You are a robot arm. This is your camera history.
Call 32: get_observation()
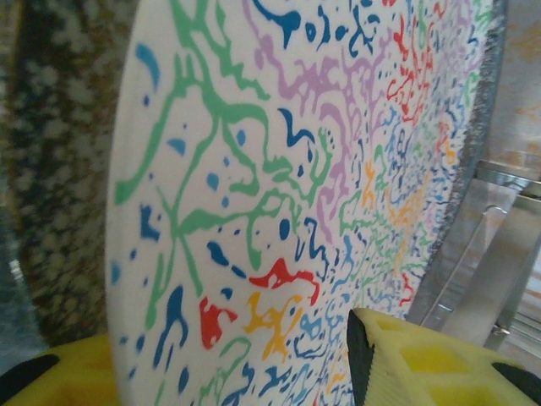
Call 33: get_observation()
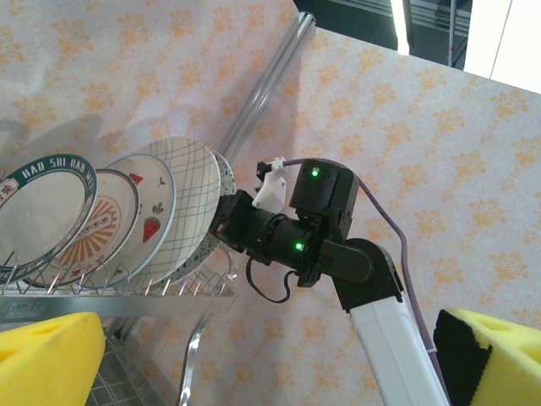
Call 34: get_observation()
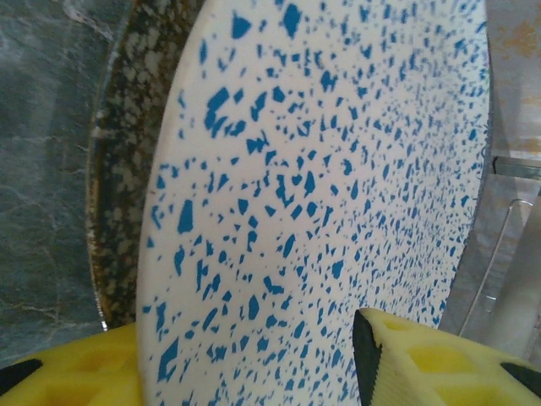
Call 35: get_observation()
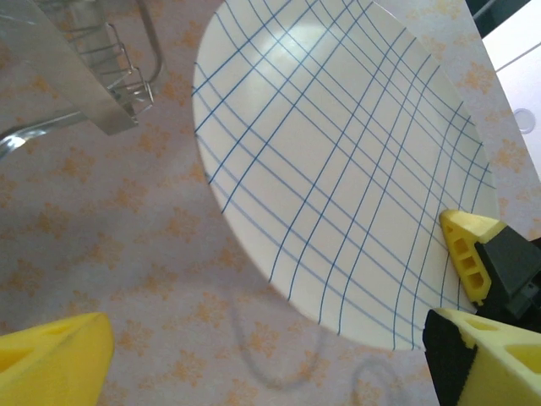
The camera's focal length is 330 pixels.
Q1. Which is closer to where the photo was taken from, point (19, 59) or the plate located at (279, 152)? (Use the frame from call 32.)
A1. point (19, 59)

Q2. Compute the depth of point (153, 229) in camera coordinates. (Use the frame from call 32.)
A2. 6.3 cm

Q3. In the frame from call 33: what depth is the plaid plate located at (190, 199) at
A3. 47.5 cm

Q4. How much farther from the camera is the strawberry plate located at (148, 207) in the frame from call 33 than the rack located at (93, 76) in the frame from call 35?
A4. 21.9 cm

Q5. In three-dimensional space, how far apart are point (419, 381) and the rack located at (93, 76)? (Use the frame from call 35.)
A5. 61.5 cm

